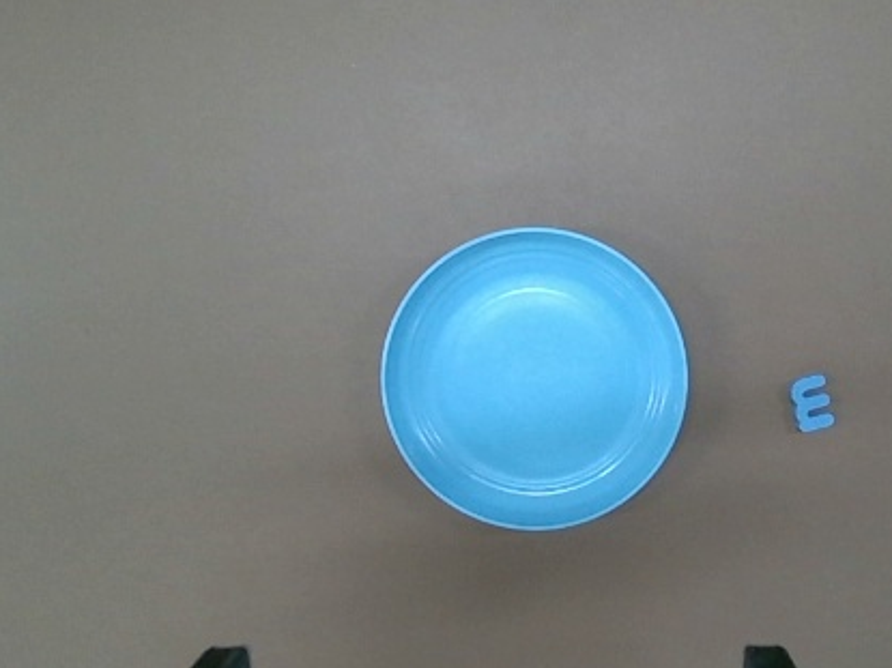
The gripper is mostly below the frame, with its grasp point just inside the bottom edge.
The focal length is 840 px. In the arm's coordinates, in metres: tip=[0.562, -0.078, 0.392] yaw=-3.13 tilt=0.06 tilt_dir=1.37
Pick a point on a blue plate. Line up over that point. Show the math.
Blue plate: pixel (534, 351)
Going straight down, the gripper lands at: (544, 359)
Error right in the picture ≈ -0.007 m
Error up in the picture ≈ 0.005 m
Picture right, in the arm's axes = (cos(yaw), sin(yaw)) = (cos(-3.13), sin(-3.13)) = (-1.000, -0.012)
Picture up, in the arm's axes = (-sin(yaw), cos(yaw)) = (0.012, -1.000)
Move = error right × picture right + error up × picture up = -0.007 × (-1.000, -0.012) + 0.005 × (0.012, -1.000) = (0.007, -0.005) m
New position = tip + move = (0.562, -0.078) + (0.007, -0.005) = (0.569, -0.083) m
Distance to move = √(0.007² + (-0.005)²) = 0.009 m
Lined up already (within 0.02 m)? 0.009 < 0.02, so yes
